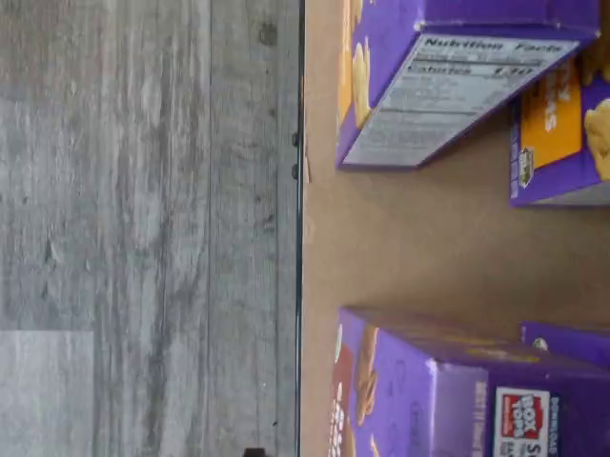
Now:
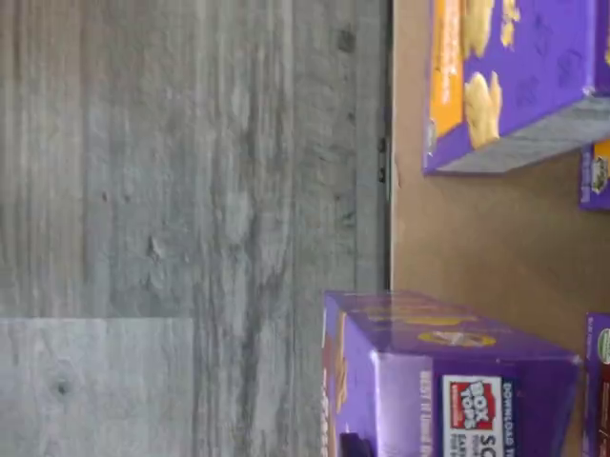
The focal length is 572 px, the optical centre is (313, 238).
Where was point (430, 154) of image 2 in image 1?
[338, 145]
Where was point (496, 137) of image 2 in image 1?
[368, 110]
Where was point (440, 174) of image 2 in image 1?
[353, 168]
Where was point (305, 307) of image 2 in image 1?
[220, 319]
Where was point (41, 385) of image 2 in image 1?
out of view
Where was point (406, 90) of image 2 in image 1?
[317, 79]
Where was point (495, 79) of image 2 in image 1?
[366, 42]
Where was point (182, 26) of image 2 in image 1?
[89, 16]
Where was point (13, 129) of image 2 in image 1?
out of view
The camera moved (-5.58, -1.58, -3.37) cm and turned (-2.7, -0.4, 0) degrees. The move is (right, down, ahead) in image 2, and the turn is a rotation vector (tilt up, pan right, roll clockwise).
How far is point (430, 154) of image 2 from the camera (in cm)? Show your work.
Same point in image 1: (338, 145)
Lens distortion: small
With the camera's turn undone = (338, 145) rotated by (2.7, 0.4, 0) degrees = (342, 117)
Disparity in x = 342 − 430 = -88 px
Pixels from centre = 342 − 313 = 29 px
Depth = (focal length × move right − pixels from centre × move ahead) ÷ disparity = (572 × (-5.58) − 29 × (-3.37)) ÷ (-88) = (-3191.76 − (-97.73)) ÷ (-88) = -3094.03 ÷ (-88) = 35.2 cm
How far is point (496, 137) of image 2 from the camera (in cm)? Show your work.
Same point in image 1: (368, 110)
Lens distortion: small
With the camera's turn undone = (368, 110) rotated by (2.7, 0.4, 0) degrees = (373, 81)
Disparity in x = 373 − 496 = -123 px
Pixels from centre = 373 − 313 = 60 px
Depth = (focal length × move right − pixels from centre × move ahead) ÷ disparity = (572 × (-5.58) − 60 × (-3.37)) ÷ (-123) = (-3191.76 − (-202.2)) ÷ (-123) = -2989.56 ÷ (-123) = 24.3 cm
